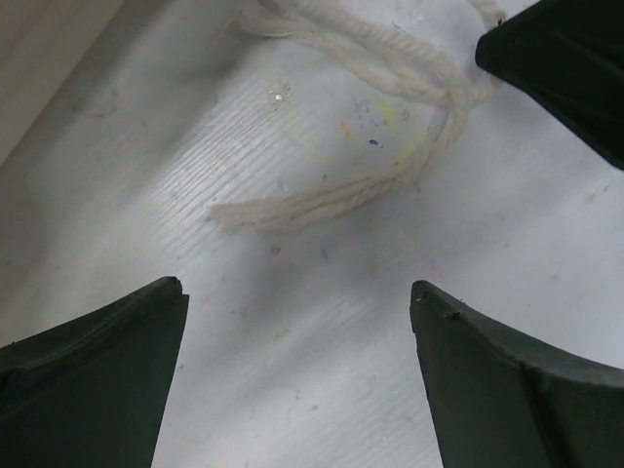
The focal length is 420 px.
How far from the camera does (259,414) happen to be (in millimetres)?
227

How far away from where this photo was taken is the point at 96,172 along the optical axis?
205mm

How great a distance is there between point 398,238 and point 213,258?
3.71 inches

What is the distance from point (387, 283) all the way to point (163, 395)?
0.126 m

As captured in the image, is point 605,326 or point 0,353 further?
point 605,326

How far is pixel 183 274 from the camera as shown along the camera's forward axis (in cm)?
21.4

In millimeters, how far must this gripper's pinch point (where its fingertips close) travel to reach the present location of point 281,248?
66

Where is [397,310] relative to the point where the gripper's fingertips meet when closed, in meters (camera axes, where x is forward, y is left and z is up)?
(0.071, -0.050, -0.021)

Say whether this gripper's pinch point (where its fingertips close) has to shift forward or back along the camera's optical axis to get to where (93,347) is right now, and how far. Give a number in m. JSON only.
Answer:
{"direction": "back", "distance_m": 0.063}

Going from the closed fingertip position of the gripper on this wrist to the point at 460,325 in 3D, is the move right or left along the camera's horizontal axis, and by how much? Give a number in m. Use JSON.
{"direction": "right", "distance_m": 0.041}

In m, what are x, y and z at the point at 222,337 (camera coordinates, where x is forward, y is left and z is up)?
(0.220, 0.047, -0.054)

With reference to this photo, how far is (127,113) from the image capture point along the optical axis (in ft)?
0.659

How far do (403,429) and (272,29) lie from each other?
0.712 feet

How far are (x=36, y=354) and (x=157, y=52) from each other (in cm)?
16.2

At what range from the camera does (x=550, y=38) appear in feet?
0.460

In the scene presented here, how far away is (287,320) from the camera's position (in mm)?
219

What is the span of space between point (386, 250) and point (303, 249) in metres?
0.042

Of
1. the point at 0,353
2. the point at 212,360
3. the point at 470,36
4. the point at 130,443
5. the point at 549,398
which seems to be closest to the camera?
the point at 549,398

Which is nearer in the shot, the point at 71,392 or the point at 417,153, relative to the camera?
the point at 71,392

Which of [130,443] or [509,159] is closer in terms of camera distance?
[130,443]

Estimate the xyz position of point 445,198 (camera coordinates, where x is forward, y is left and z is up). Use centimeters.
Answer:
(21.1, -6.7, 1.8)

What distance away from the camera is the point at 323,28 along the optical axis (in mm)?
197

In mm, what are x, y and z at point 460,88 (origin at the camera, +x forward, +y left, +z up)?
(203, -72, 70)

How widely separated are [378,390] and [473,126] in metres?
0.145

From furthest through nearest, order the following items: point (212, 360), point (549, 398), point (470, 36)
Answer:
point (212, 360), point (470, 36), point (549, 398)

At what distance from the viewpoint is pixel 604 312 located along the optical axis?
0.731ft

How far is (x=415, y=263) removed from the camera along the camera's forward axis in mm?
216
